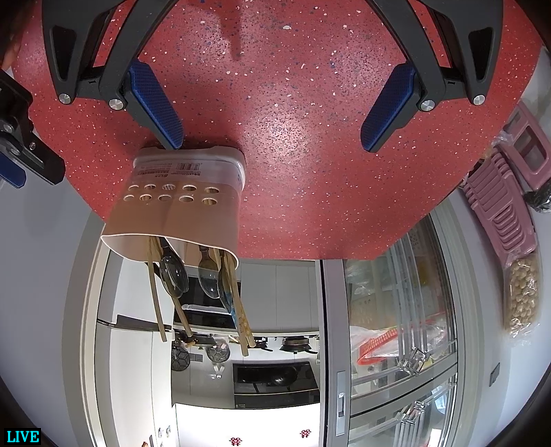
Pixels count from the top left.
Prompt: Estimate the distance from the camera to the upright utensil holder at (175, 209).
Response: 19.3 centimetres

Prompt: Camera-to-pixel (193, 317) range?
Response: 165.2 centimetres

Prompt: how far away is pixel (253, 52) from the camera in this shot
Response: 15.3 centimetres

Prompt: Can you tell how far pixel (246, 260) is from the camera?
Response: 206.6 centimetres

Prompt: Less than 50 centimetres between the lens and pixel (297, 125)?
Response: Yes

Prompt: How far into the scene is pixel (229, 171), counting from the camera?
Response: 23.8 centimetres

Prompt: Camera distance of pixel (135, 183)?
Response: 21.0 centimetres

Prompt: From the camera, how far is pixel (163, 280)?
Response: 22.2 centimetres

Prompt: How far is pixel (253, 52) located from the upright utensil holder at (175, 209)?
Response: 16.8 centimetres

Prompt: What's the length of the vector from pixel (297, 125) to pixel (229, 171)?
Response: 9.4 centimetres

